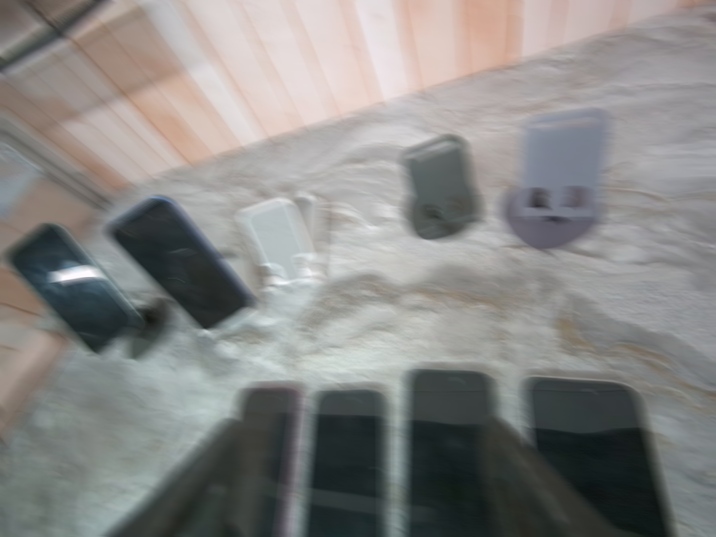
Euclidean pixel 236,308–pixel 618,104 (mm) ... 485
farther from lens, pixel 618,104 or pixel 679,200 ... pixel 618,104
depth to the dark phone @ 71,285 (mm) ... 362
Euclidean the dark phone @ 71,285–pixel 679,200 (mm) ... 636
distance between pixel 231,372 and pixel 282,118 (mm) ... 406
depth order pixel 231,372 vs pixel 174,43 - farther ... pixel 174,43
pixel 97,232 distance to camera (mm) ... 651
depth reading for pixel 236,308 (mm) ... 358
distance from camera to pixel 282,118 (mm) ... 533
